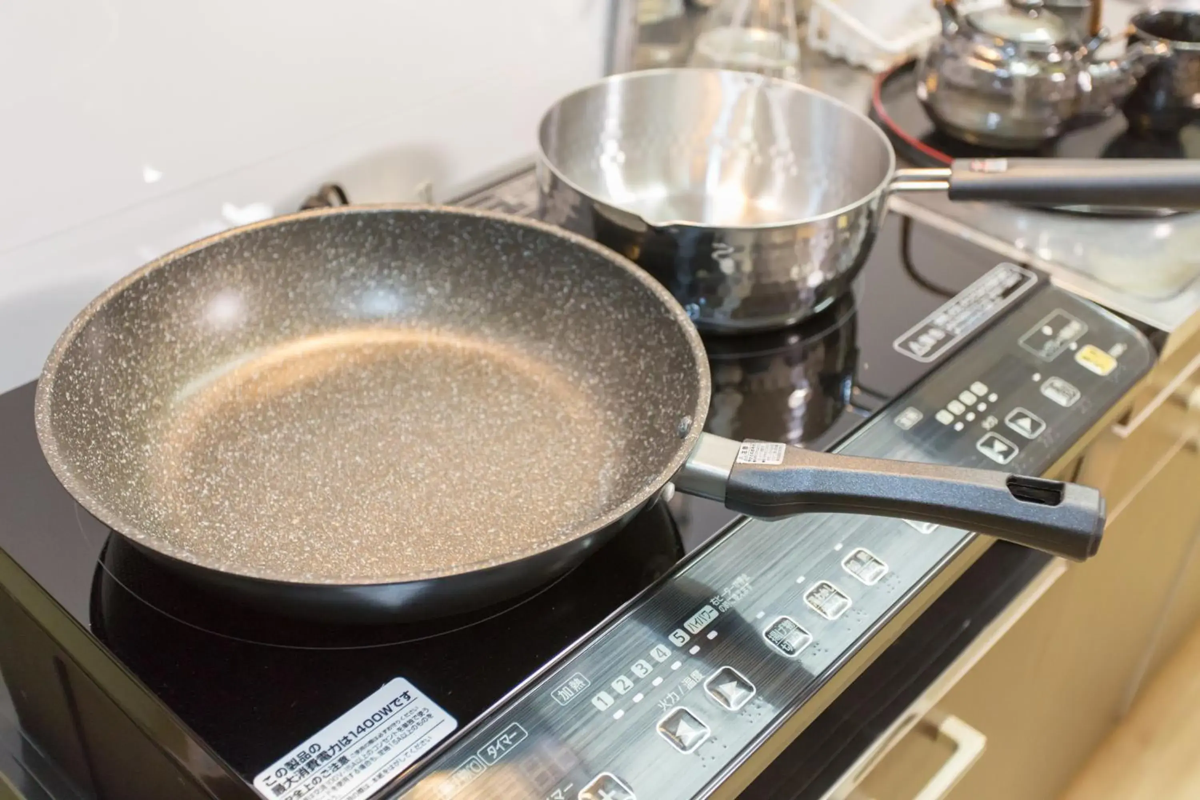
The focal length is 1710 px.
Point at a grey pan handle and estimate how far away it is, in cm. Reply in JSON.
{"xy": [898, 492], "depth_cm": 70.8}
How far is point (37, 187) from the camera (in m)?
0.84
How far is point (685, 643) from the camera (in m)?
0.73
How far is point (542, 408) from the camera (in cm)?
86.2
